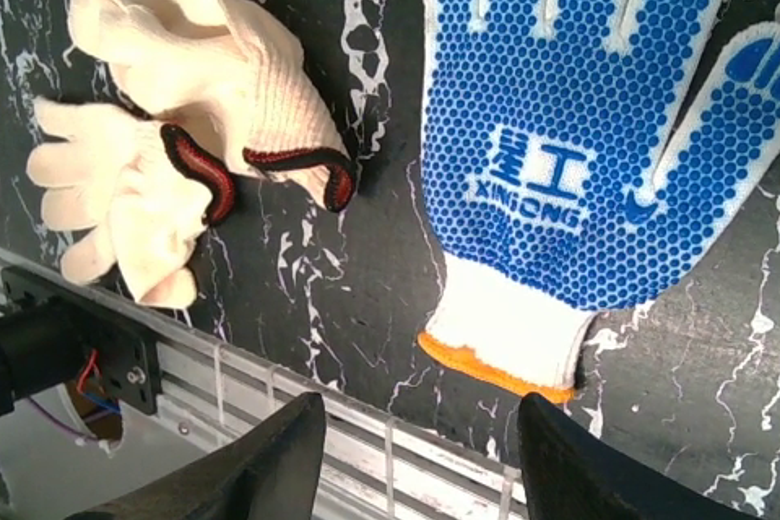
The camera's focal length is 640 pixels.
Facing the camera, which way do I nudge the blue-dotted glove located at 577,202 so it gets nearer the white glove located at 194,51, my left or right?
Right.
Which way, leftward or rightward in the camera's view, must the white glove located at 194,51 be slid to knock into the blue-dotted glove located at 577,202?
Rightward.
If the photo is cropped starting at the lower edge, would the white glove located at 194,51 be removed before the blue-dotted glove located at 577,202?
No.
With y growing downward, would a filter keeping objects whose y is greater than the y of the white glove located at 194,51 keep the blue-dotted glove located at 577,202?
Yes.
